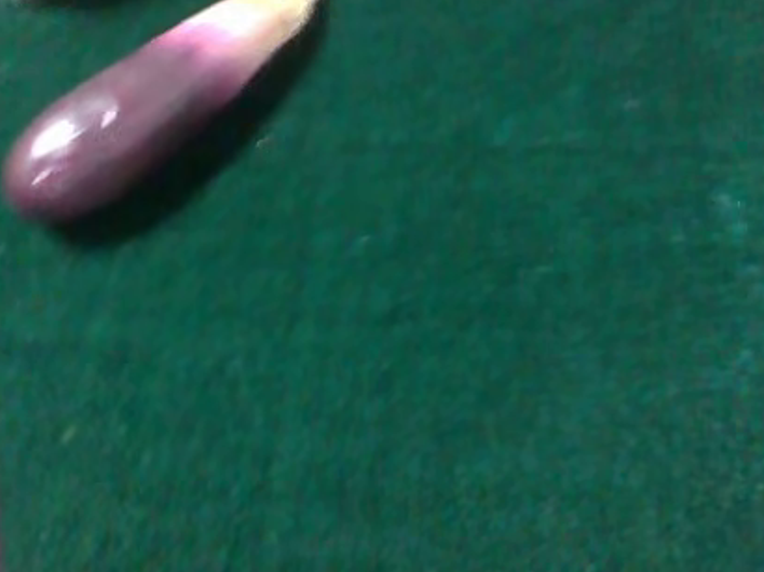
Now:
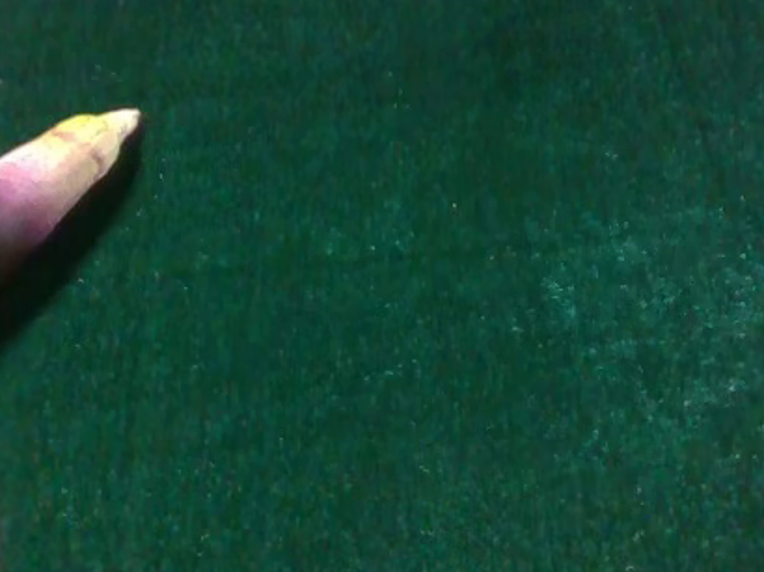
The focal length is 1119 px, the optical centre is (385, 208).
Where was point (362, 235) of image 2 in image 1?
[535, 125]
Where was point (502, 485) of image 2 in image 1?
[644, 392]
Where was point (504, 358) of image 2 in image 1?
[662, 268]
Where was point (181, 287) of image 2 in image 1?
[356, 158]
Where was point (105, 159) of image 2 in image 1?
[293, 23]
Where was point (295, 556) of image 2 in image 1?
[439, 429]
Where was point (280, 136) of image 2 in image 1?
[465, 12]
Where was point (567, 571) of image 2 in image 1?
[697, 483]
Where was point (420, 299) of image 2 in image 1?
[586, 197]
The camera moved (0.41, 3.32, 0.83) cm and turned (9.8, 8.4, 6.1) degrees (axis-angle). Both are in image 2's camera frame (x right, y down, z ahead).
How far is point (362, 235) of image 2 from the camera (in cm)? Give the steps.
Match in image 1: (535, 125)
Lens distortion: small
Corrected for the turn = (535, 125) rotated by (-9.8, -8.4, -6.1) degrees = (371, 310)
Disparity in y = 310 - 235 = 75 px
Pixels from centre = 310 - 208 = 102 px
Depth = (focal length * move down - pixels from centre * move ahead) / disparity = (1119 * 3.32 - 102 * 0.83) / 75 = (3715.08 - 84.66) / 75 = 3630.42 / 75 = 48.4 cm
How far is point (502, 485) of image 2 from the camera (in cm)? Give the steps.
Match in image 1: (644, 392)
Lens distortion: small
Corrected for the turn = (644, 392) rotated by (-9.8, -8.4, -6.1) degrees = (511, 568)
Disparity in y = 568 - 485 = 83 px
Pixels from centre = 568 - 208 = 360 px
Depth = (focal length * move down - pixels from centre * move ahead) / disparity = (1119 * 3.32 - 360 * 0.83) / 83 = (3715.08 - 298.8) / 83 = 3416.28 / 83 = 41.2 cm
